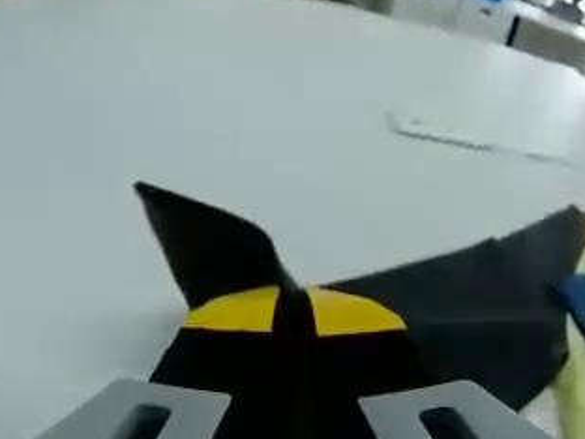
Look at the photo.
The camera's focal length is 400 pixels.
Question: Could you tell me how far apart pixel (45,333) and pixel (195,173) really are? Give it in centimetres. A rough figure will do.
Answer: Just about 17cm.

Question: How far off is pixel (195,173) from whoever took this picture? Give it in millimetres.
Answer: It's about 312mm away.

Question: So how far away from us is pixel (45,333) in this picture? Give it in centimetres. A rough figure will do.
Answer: Estimated at 19cm.

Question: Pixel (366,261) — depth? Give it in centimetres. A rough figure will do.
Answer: The camera is 27cm from pixel (366,261).

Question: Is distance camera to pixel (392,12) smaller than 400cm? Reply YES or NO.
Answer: YES

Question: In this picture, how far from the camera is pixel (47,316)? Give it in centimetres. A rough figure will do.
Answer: 19cm from the camera.

